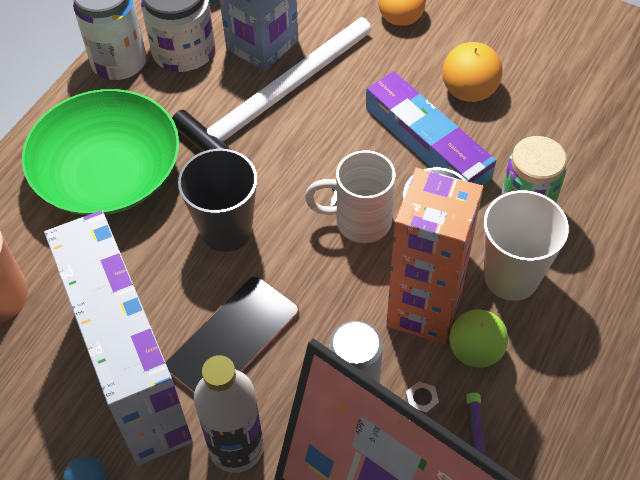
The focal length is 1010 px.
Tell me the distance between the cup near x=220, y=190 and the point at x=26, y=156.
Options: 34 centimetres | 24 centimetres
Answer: 24 centimetres
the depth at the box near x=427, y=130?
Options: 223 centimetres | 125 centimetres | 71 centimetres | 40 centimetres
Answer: 125 centimetres
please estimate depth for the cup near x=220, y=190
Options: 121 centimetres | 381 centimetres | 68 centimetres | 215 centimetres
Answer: 121 centimetres
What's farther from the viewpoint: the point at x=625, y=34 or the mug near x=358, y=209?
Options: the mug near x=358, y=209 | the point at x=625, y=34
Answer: the point at x=625, y=34
